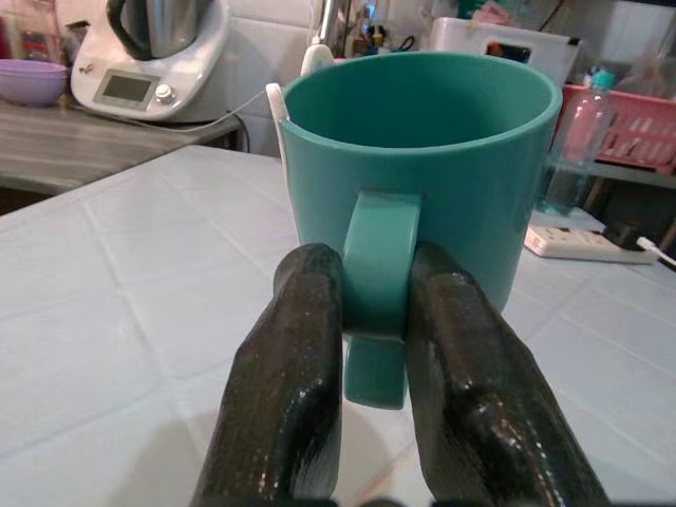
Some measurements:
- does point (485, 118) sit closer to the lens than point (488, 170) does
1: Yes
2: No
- 2
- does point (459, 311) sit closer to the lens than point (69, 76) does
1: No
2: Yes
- 2
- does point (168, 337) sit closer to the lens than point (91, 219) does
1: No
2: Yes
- 2
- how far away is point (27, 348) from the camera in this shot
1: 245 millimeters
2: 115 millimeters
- 1
